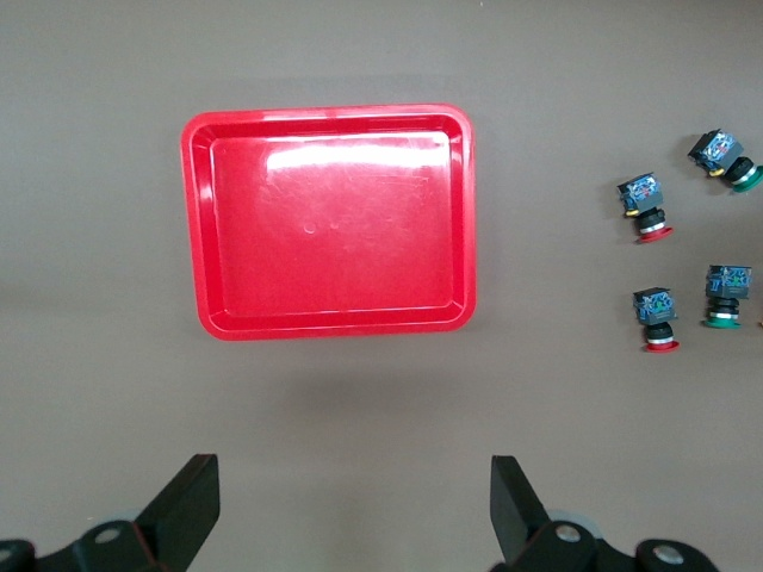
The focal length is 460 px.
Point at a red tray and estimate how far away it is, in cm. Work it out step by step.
Position in the image: (332, 213)
Endpoints: (190, 227), (474, 216)
Apparent size = sqrt((474 - 190)^2 + (227 - 216)^2) = 284 px
True size ≈ 32.7 cm
Distance from the camera = focal length * true size / apparent size = 460 * 32.7 / 284 = 53.0 cm
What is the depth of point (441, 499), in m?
0.62
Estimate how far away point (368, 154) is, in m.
0.55
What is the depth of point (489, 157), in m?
0.55
